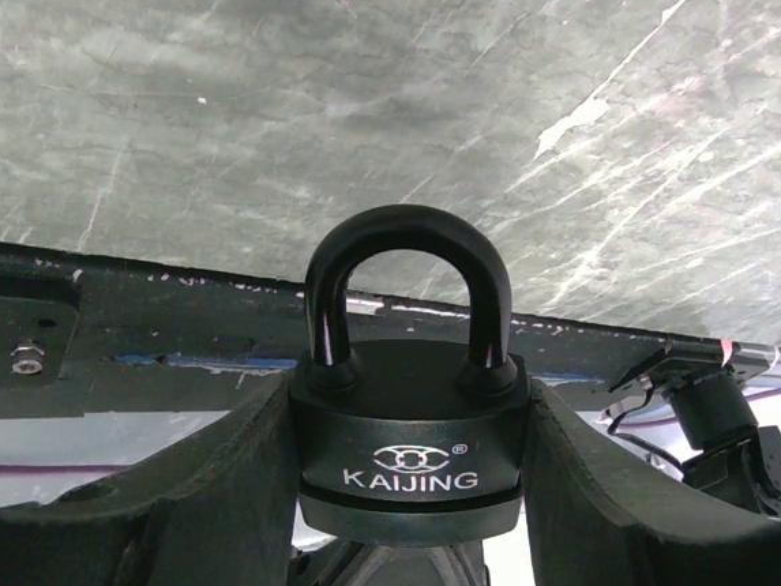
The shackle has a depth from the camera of 112 millimetres.
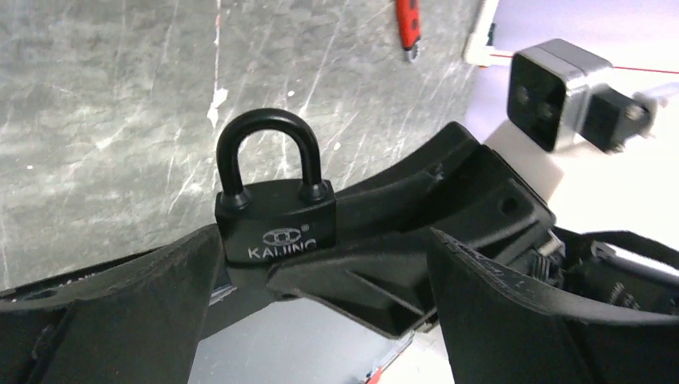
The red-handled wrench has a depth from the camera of 447 millimetres.
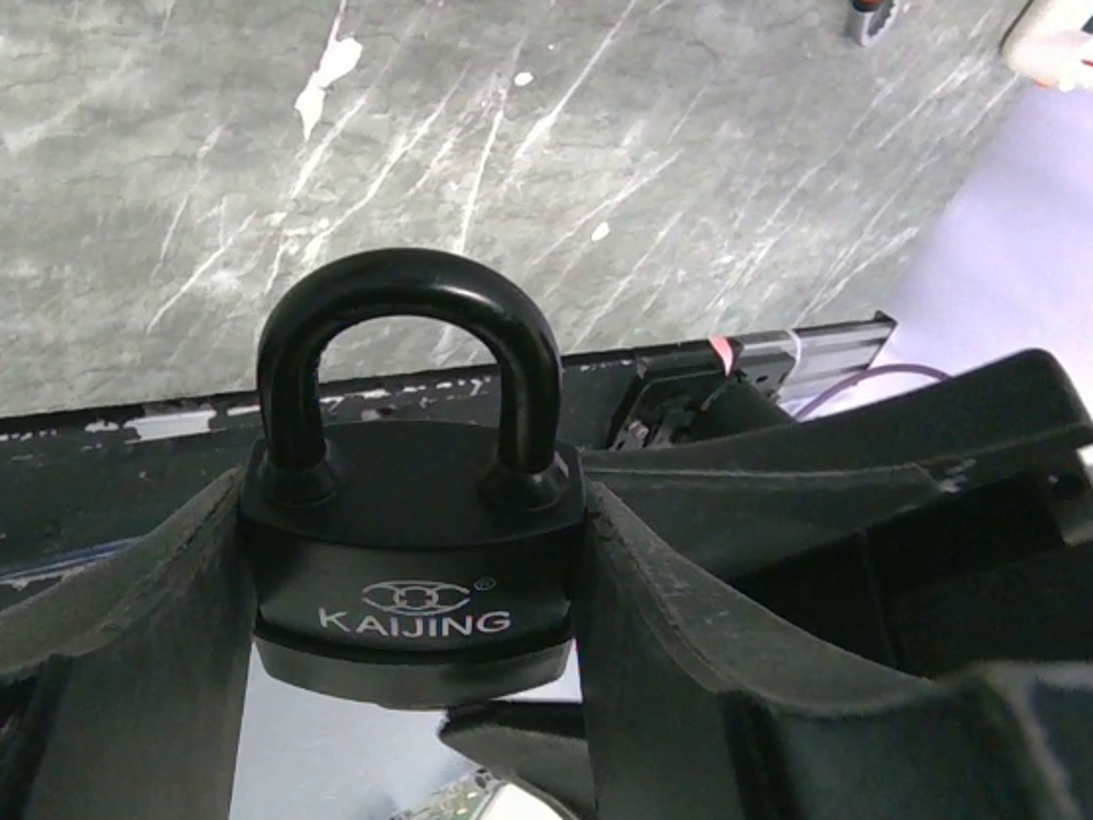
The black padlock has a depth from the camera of 122 millimetres.
